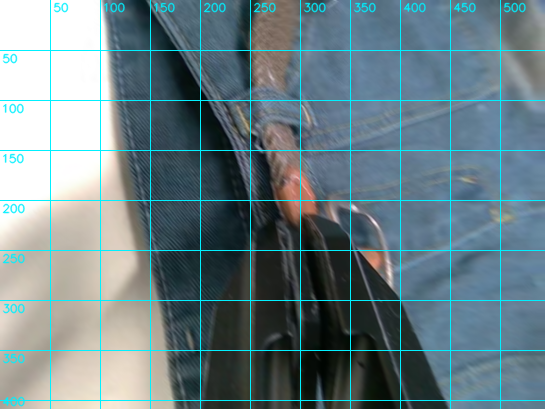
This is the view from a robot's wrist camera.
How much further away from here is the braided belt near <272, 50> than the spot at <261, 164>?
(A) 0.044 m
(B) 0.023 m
(B)
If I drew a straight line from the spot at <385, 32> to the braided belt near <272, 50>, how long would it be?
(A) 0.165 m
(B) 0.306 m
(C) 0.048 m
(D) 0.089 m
(D)
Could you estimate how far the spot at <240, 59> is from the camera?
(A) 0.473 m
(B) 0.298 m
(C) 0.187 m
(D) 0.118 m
(D)
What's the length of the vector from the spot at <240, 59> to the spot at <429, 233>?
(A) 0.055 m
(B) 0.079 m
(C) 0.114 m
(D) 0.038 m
(C)
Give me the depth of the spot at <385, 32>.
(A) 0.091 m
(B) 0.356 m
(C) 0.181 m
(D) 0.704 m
(C)
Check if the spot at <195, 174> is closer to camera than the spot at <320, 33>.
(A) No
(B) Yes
(B)
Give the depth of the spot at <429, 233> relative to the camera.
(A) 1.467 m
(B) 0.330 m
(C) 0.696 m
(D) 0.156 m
(D)
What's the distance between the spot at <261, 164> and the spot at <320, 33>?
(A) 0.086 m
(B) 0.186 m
(A)
